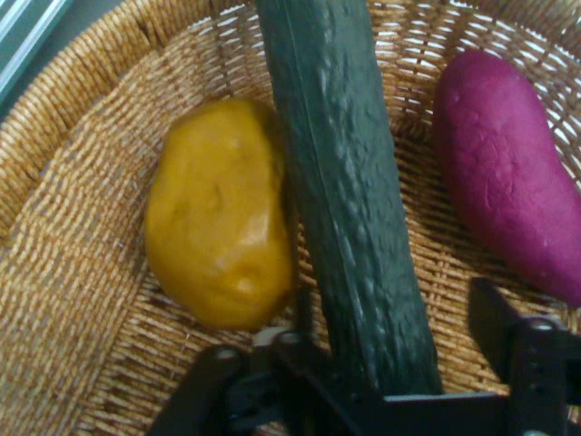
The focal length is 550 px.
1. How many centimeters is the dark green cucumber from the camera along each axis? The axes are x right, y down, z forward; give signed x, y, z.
(1.9, -0.6, 17.6)
